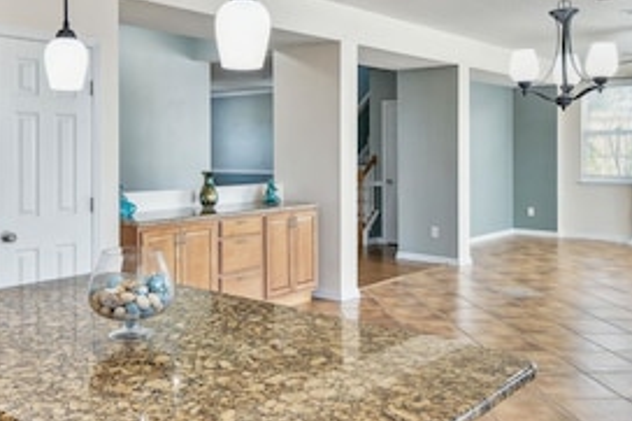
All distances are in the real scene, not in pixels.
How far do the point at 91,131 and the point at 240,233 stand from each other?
1738mm

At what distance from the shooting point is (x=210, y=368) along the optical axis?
1.61 m

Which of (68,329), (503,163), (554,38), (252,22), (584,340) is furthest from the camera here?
(503,163)

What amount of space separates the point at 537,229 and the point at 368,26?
222 inches

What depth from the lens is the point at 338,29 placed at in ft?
19.1

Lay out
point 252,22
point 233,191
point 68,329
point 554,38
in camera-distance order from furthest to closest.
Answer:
point 554,38 → point 233,191 → point 68,329 → point 252,22

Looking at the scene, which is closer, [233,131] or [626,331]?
[626,331]

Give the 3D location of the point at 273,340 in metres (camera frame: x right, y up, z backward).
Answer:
(-0.12, -0.34, -1.86)

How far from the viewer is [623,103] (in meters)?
9.87

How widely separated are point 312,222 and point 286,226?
0.36 metres

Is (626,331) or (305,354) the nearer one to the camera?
(305,354)

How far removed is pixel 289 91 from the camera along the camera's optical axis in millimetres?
6244

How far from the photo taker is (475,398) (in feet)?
4.78

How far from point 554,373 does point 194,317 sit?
9.78 ft

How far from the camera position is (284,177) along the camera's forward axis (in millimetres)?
6406

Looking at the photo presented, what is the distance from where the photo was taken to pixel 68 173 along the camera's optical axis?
3.70 m

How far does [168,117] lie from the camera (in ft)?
23.2

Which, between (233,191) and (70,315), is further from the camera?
(233,191)

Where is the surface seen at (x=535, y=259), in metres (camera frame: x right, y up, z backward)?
(2.57, -0.55, -8.55)

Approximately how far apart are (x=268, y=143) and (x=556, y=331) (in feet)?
20.1

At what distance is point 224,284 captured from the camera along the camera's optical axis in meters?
5.18

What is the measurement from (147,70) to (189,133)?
0.83 metres

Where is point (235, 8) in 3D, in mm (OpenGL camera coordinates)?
(-187, 465, -1542)
